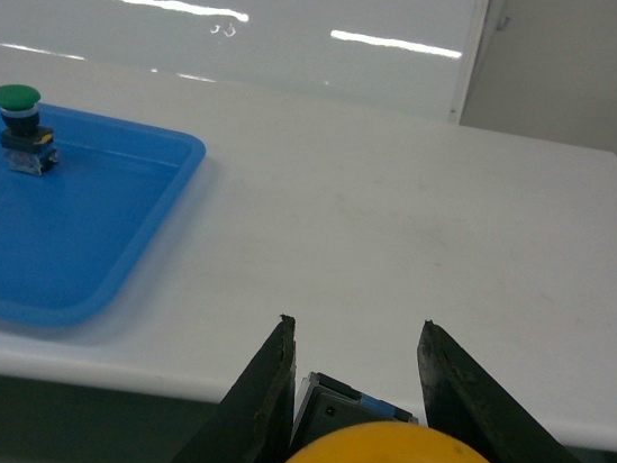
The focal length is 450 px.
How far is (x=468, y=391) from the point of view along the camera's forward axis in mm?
76

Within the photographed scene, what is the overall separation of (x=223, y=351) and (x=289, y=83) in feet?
1.580

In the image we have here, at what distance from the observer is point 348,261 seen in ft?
1.375

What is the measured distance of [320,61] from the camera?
2.229 feet

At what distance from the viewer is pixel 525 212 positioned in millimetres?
528

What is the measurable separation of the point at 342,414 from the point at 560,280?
427mm

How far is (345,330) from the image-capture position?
35.7 centimetres

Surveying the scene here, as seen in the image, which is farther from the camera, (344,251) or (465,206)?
(465,206)

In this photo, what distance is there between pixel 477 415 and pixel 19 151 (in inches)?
18.25

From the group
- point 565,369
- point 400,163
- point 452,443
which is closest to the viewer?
point 452,443

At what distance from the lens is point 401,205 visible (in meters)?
0.501

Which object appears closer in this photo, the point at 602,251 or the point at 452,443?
the point at 452,443

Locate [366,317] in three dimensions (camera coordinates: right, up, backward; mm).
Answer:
(48, -71, -371)

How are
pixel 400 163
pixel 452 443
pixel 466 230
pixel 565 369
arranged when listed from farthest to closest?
pixel 400 163, pixel 466 230, pixel 565 369, pixel 452 443

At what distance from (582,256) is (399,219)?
202 millimetres

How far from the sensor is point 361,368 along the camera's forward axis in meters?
0.334

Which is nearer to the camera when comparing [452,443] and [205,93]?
[452,443]

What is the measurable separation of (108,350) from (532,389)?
1.025 ft

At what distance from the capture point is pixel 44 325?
0.289 m

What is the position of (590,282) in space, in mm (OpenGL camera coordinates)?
(284, -52, -451)

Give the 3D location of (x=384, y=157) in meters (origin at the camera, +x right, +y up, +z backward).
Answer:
(0.097, 0.093, -0.575)

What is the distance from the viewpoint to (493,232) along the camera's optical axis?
49.0 centimetres

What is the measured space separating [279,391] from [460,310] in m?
0.348
